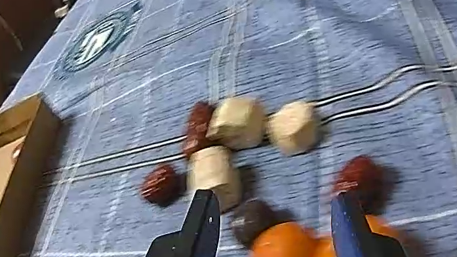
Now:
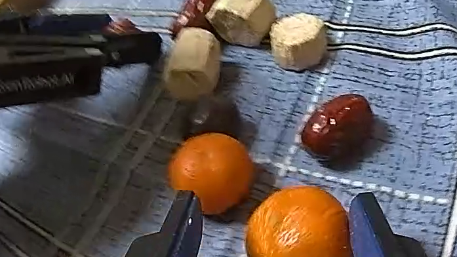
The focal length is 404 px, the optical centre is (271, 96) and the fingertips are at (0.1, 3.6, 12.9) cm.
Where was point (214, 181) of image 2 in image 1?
out of view
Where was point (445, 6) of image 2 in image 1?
[404, 48]
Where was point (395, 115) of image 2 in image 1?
[397, 158]
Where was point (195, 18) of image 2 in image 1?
[200, 140]
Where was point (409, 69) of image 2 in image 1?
[395, 115]
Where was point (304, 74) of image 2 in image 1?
[311, 153]
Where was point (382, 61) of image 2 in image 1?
[371, 117]
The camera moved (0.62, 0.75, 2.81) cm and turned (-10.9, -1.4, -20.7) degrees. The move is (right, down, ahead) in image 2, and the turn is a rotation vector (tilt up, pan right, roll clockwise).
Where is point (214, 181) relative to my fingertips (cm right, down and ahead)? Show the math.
Same point in image 1: out of view, so can't triangulate
Depth by eye ≈ 14.3 cm
Right of the camera = (x − centre x) × depth ÷ focal length = (214 − 271) × 14.3 ÷ 404 = -2.0 cm
Down from the camera = (y − centre y) × depth ÷ focal length = (181 − 96) × 14.3 ÷ 404 = 3.0 cm
From the fingertips = (right, down, depth) − fingertips = (-2.0, 3.0, 14.3) − (0.1, 3.6, 12.9) = (-2.1, -0.6, 1.4) cm
Would closing now pinch that exact spot? maybe
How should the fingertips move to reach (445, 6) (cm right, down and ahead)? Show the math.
Same point in image 1: (404, 48)
Lens distortion: too large to triangulate
Depth by eye ≈ 20.0 cm
Right of the camera ≈ 9.4 cm
Down from the camera ≈ -4.9 cm
From the fingertips = (right, down, depth) − fingertips = (9.4, -4.9, 20.0) − (0.1, 3.6, 12.9) = (9.3, -8.5, 7.1) cm
Would closing now pinch that exact spot? no
